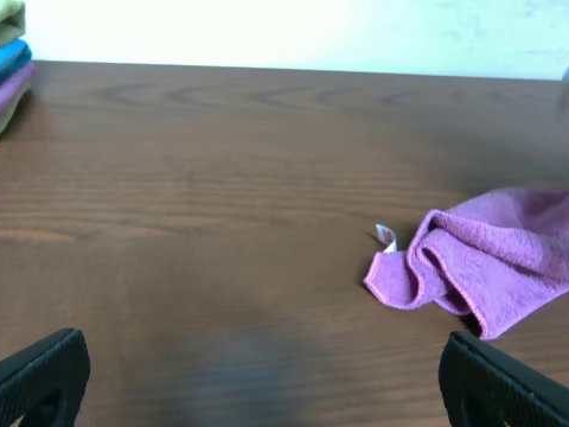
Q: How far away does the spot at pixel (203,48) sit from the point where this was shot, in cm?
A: about 56.9 cm
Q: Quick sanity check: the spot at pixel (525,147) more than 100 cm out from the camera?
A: no
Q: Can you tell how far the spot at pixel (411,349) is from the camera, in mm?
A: about 273 mm
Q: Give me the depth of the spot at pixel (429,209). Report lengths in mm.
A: about 400 mm
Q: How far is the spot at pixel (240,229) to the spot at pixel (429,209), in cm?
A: about 19.9 cm
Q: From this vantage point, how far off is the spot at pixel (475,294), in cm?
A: about 30.0 cm
